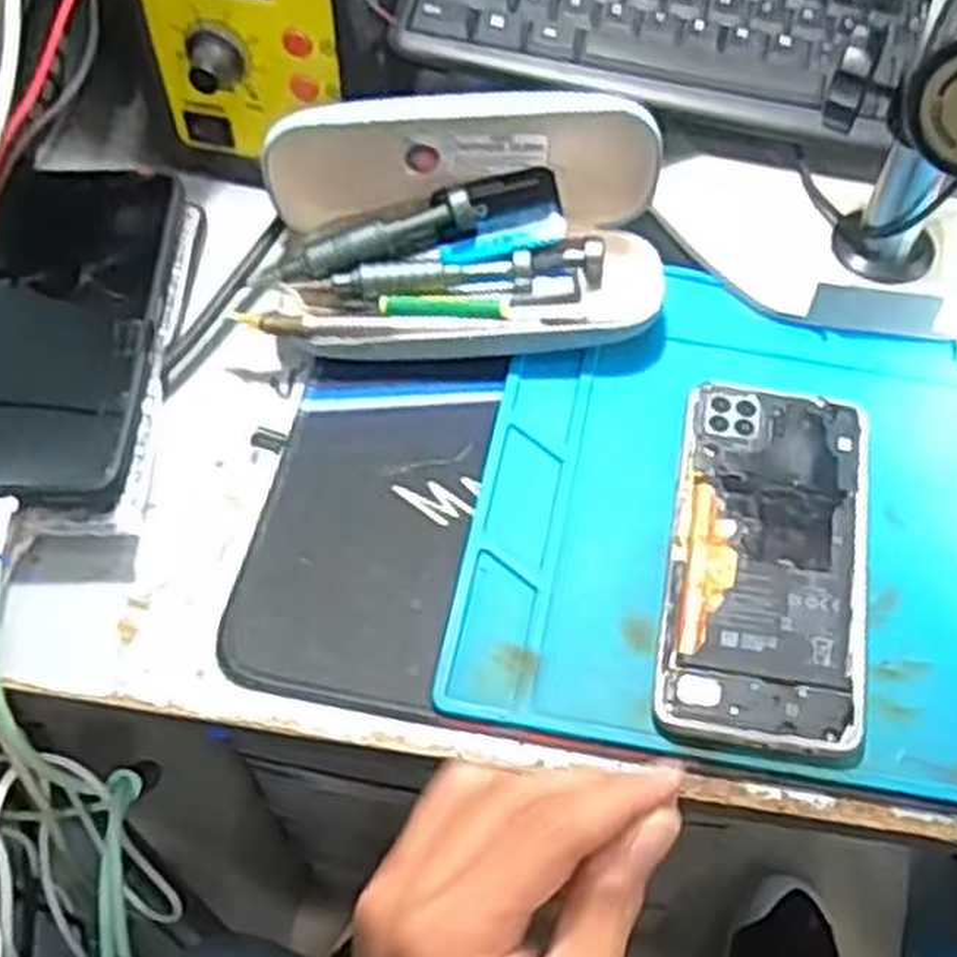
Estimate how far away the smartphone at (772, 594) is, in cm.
42.4
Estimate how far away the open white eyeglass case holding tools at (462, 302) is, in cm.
45.2
